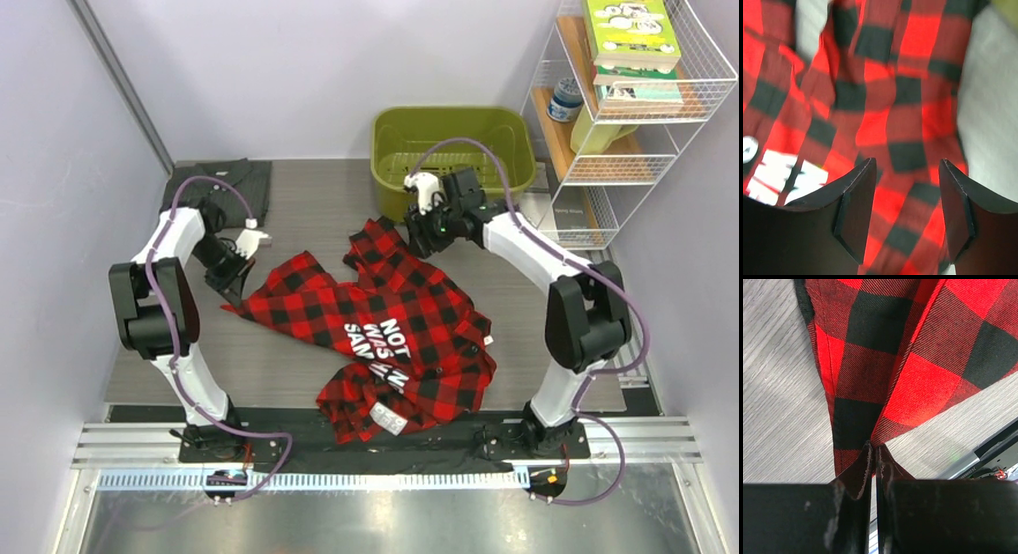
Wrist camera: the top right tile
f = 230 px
Prompt: Am I to the right of the plaid at column 898, row 115, meaning I should slide left? (Y/N)
Response: Y

Prompt: Distance from the jaw tips to the plaid at column 898, row 115 along the approach axis? Tell me briefly.
Response: 91 millimeters or so.

